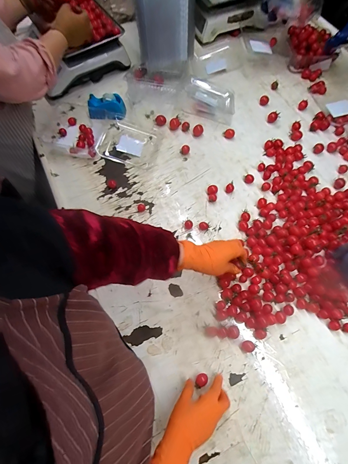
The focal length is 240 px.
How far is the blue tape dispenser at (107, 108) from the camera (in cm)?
78.8
